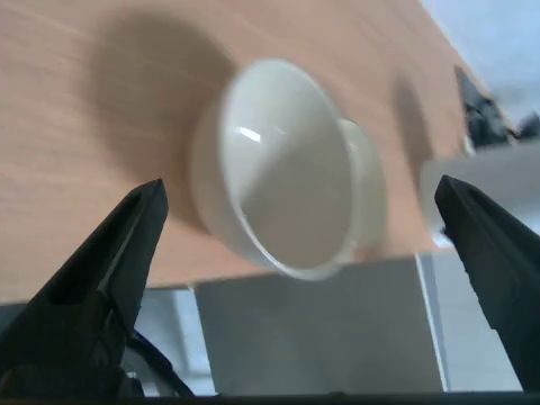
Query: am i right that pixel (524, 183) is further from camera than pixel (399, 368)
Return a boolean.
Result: False
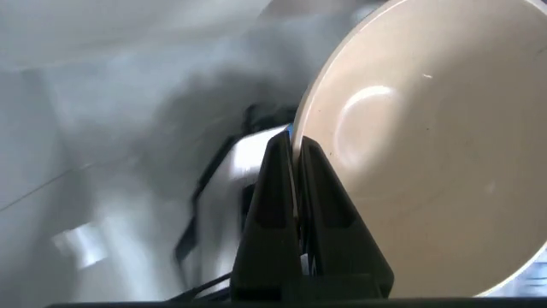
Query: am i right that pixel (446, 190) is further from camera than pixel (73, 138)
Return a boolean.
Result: False
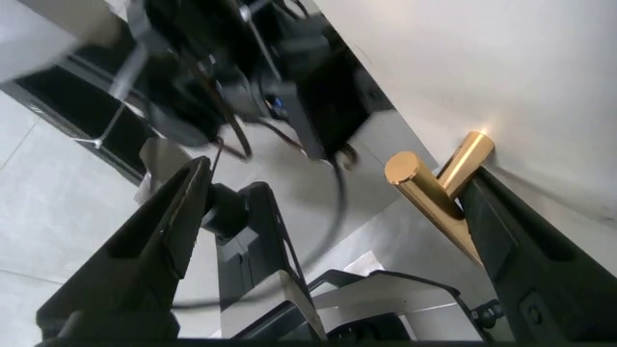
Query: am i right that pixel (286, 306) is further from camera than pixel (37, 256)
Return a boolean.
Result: False
